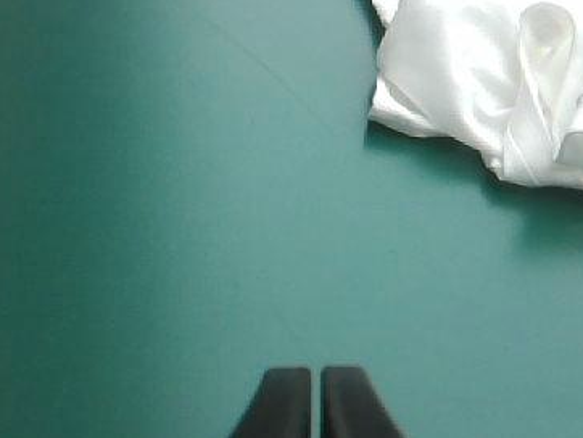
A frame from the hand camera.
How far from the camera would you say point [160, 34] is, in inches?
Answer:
19.0
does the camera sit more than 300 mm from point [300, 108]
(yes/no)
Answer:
Yes
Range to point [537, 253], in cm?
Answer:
39.2
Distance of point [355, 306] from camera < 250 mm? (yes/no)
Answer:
No
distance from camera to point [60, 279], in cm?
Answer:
35.4
